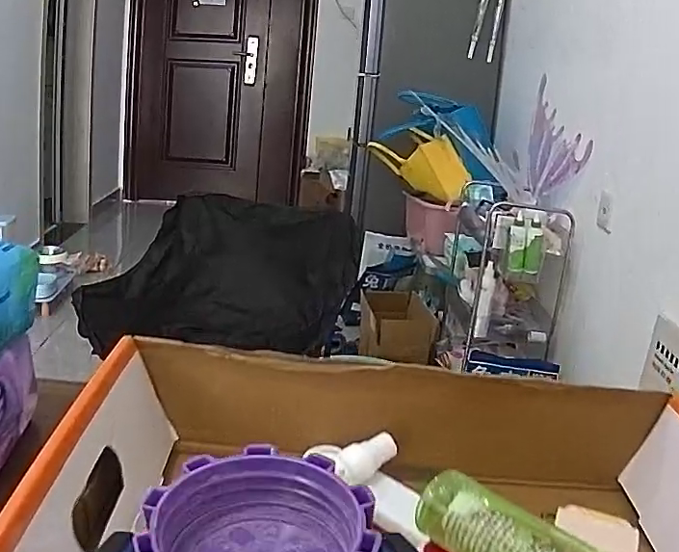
Judge whether the spot at 13,513 lies more than 0.4 m away from the camera.
=> no
distance camera the spot at 139,251
(in m) Reply in plain English.
=> The range from the camera to the spot at 139,251 is 3.40 m.
Let me know the depth of the spot at 398,520. (in m) Reply in plain English.
=> The camera sees the spot at 398,520 at a depth of 0.33 m.
Estimate the distance between the camera and the spot at 485,224. (in m) Reply in plain English.
=> The depth of the spot at 485,224 is 1.85 m.
How much more depth does the spot at 393,354 have than the spot at 644,284 (m)? Reply in plain English.
=> Behind the spot at 644,284, at a greater camera distance, sits the spot at 393,354, by 0.64 m.
Is the separation between the spot at 311,109 and the camera under 8.9 m?
=> yes
What distance separates the spot at 139,251 from the spot at 644,284 (m)? Reply in plain English.
=> A string stretched from the spot at 139,251 to the spot at 644,284 would measure 2.53 m.
Not the pixel distance, the real one: how far is the spot at 13,513 from the spot at 311,109 (m)? Reply in plain English.
=> From the spot at 13,513 to the spot at 311,109 it is 4.32 m.
